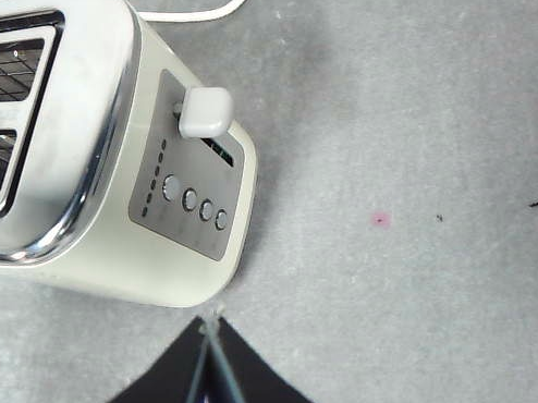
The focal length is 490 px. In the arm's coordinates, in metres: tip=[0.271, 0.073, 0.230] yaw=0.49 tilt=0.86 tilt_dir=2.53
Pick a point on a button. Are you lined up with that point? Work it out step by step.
Button: at (172, 187)
Spot straight below the gripper: (372, 381)
Offset right in the picture ≈ -0.074 m
Offset up in the picture ≈ 0.096 m
Picture right, in the arm's axes = (cos(yaw), sin(yaw)) = (cos(0.49), sin(0.49)) = (0.882, 0.471)
Picture up, in the arm's axes = (-sin(yaw), cos(yaw)) = (-0.471, 0.882)
Move = offset right · picture right + offset up · picture up = -0.074 · (0.882, 0.471) + 0.096 · (-0.471, 0.882) = (-0.110, 0.050) m
Goal = tip + move = (0.271, 0.073) + (-0.110, 0.050) = (0.161, 0.123) m
Length of the move = √((-0.110)² + 0.050²) = 0.121 m
Lined up (within 0.02 m)? 0.121 ≥ 0.02, so no
